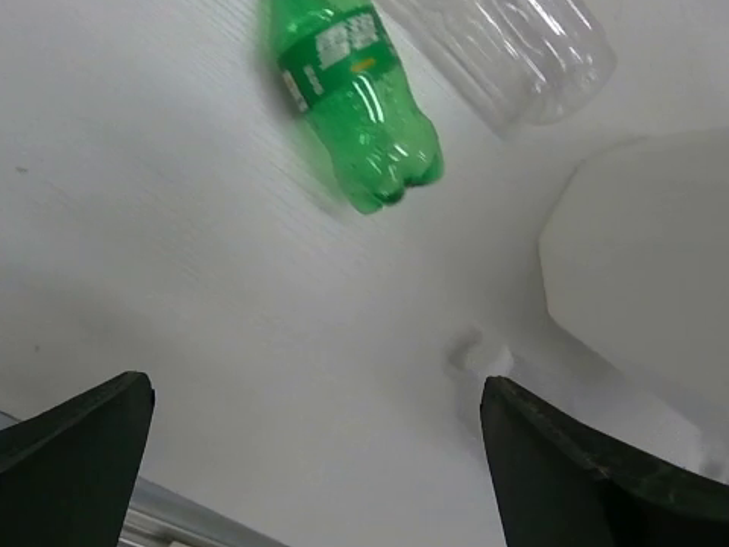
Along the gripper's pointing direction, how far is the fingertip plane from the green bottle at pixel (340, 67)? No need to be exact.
8in
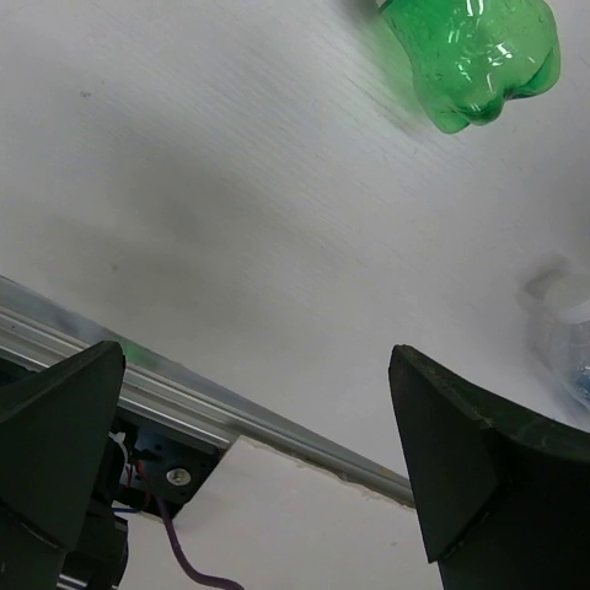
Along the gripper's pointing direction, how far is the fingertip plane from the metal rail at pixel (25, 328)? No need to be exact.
5in
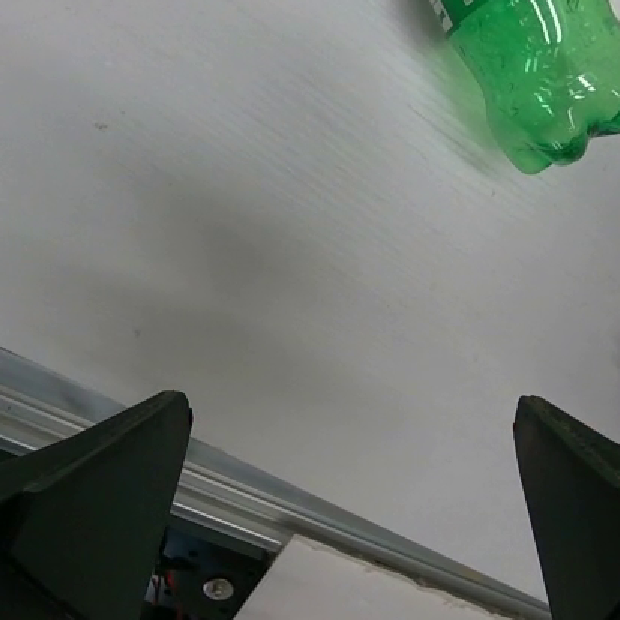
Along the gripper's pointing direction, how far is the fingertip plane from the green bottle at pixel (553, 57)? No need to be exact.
5in
